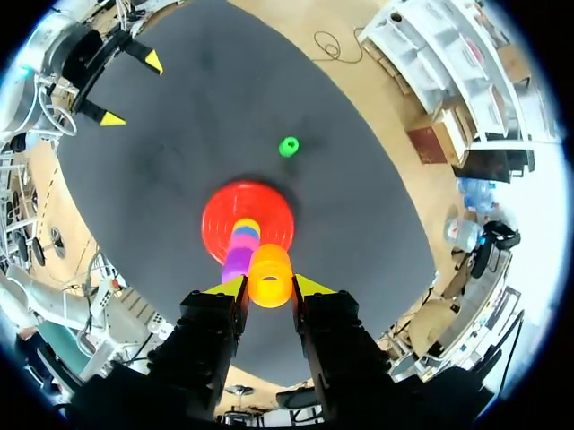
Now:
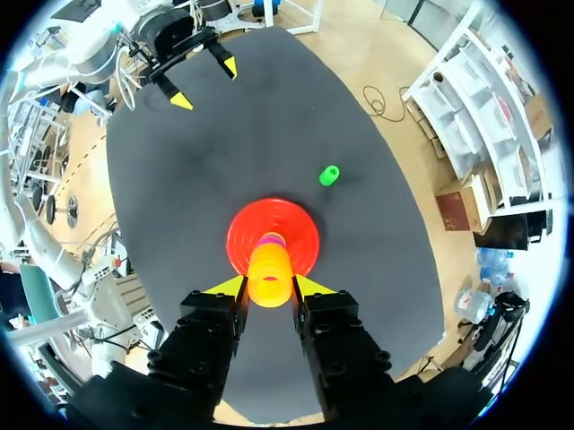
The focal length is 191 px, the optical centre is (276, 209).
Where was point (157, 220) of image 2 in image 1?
[134, 236]
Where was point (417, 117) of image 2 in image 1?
[376, 56]
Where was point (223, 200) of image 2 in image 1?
[188, 198]
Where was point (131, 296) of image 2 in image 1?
[137, 308]
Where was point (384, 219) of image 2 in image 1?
[356, 178]
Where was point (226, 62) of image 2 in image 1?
[147, 59]
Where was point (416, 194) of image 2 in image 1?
[386, 132]
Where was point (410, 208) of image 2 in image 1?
[382, 161]
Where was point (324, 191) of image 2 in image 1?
[287, 163]
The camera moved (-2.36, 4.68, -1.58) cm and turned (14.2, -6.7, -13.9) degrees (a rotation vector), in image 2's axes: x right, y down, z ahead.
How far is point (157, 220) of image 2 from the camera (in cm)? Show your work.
Match in image 1: (134, 236)
Lens distortion: too large to triangulate
Depth ≈ 37.1 cm
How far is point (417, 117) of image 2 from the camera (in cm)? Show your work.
Match in image 1: (376, 56)
Lens distortion: too large to triangulate
Depth ≈ 110.0 cm
